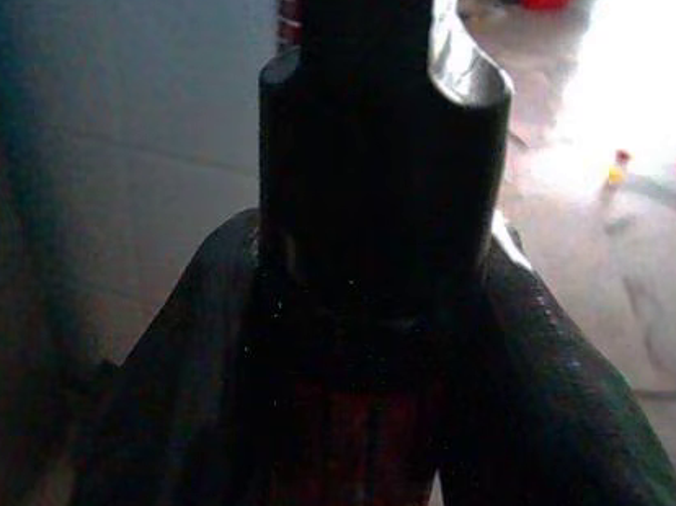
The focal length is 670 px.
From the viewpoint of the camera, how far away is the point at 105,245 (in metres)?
0.834

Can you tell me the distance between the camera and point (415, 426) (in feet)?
0.245

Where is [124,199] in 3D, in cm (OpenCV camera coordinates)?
(-25.3, -6.3, 77.4)

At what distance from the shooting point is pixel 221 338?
0.066 meters

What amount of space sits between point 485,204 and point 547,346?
0.016 m

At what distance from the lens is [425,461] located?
3.15 inches

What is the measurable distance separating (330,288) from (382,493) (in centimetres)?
3.0

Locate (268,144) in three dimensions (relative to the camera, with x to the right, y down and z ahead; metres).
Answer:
(-0.007, -0.011, 0.064)

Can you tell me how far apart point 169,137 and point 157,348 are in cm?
66.5

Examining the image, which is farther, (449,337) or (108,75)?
(108,75)

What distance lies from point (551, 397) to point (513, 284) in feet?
0.046

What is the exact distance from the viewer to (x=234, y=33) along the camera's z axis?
60.0 centimetres

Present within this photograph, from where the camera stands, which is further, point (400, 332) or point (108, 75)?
point (108, 75)

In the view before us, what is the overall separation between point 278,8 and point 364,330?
557 millimetres

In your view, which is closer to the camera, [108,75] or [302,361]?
[302,361]

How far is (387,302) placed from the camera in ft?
0.212

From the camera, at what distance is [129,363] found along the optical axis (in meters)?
0.071

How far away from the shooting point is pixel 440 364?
2.78 inches

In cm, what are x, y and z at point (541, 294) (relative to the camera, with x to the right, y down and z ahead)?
(2.2, 0.4, 7.3)

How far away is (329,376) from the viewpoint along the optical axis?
0.069 metres

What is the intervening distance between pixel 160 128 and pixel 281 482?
25.95 inches
